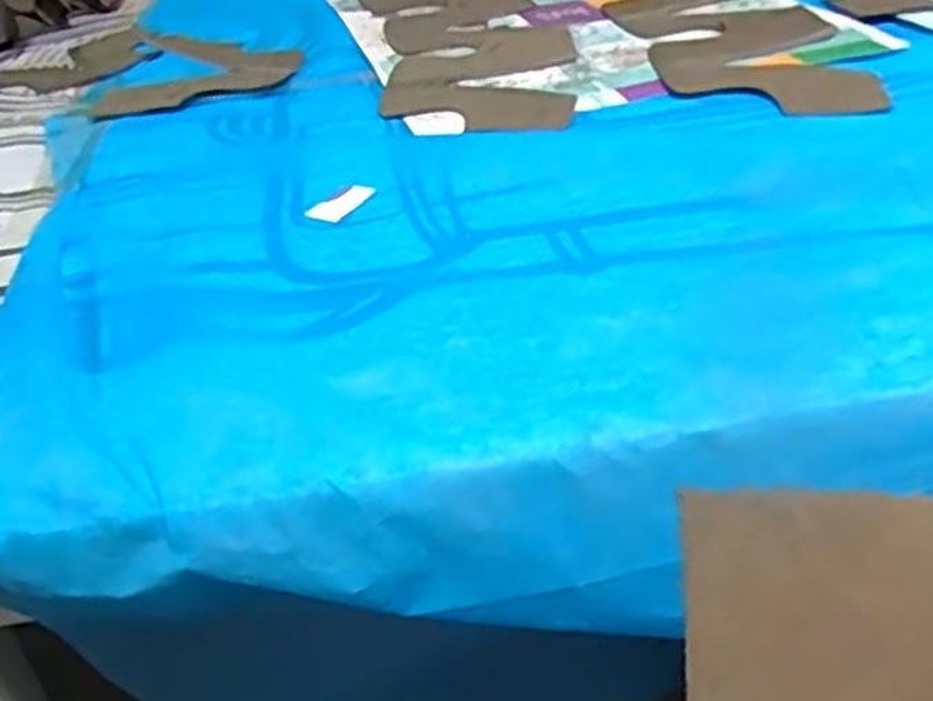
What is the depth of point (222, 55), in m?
0.80
